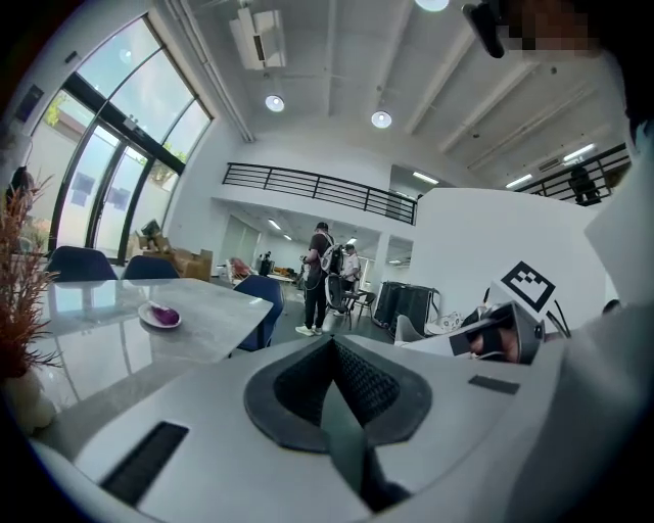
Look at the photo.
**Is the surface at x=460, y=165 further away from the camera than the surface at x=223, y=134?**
yes

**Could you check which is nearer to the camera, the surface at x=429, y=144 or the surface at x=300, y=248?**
The surface at x=429, y=144 sits closer.

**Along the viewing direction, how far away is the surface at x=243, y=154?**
4.36 m.

